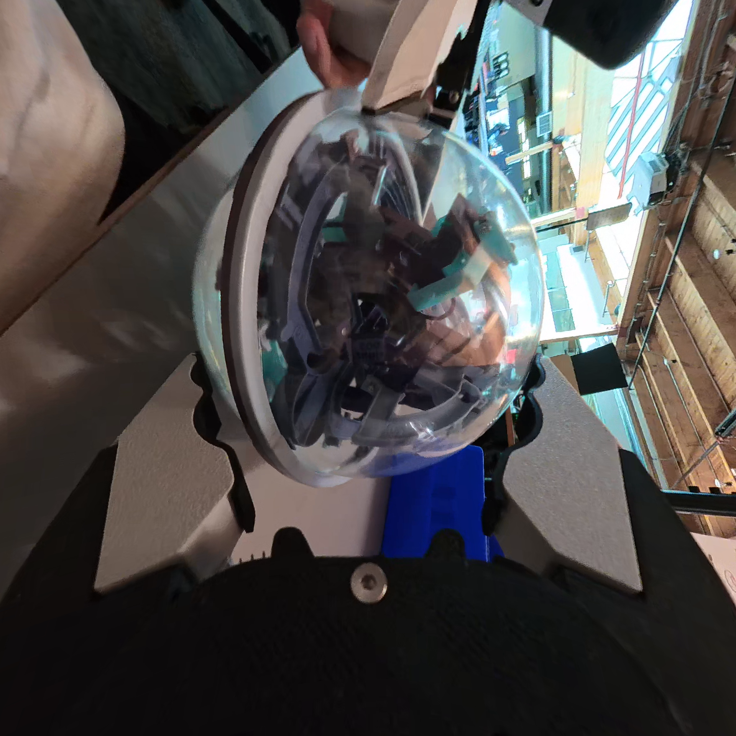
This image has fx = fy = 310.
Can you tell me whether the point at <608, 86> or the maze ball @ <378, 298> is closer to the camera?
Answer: the maze ball @ <378, 298>
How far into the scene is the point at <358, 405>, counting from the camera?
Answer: 10.5cm
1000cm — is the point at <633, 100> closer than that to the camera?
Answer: yes
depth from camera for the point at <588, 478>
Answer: 7.1cm
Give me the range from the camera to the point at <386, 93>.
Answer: 9.7cm
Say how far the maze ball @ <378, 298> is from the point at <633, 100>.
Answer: 724.3cm
